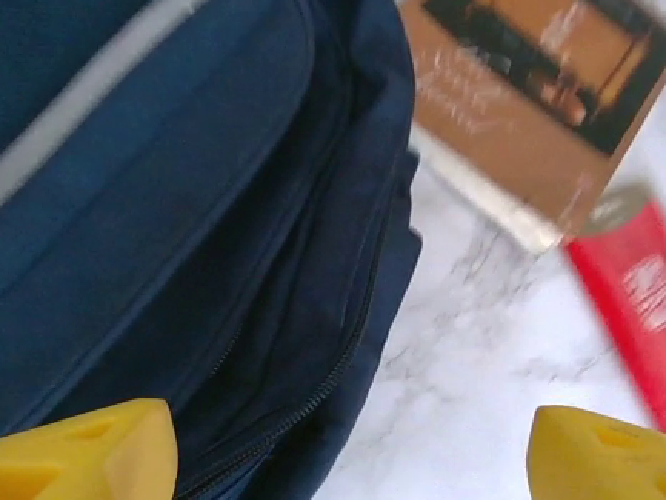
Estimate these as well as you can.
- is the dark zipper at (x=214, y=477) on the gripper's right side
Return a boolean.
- False
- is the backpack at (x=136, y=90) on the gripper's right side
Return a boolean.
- False
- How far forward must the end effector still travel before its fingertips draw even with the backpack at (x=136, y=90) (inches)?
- It's 5.0 inches.
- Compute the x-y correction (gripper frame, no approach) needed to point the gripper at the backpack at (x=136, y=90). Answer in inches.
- To line the gripper up with the backpack at (x=136, y=90) in its own frame, it should move 2.8 inches to the left and 0.8 inches up.
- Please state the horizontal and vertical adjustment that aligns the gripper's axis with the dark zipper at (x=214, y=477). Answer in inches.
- It's 1.6 inches to the left and 2.7 inches down in the gripper's frame.
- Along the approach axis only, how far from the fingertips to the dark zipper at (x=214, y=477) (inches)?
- Estimated 1.9 inches.
